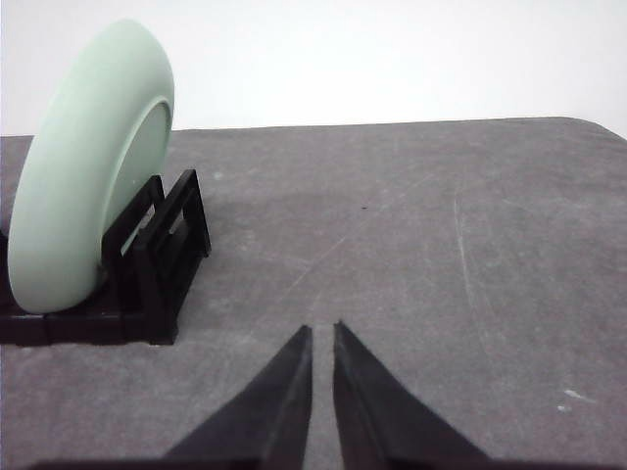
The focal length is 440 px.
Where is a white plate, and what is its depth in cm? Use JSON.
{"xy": [99, 146], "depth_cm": 22.7}
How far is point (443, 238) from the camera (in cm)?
40.3
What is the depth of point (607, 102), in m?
0.686
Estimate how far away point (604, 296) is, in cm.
32.7
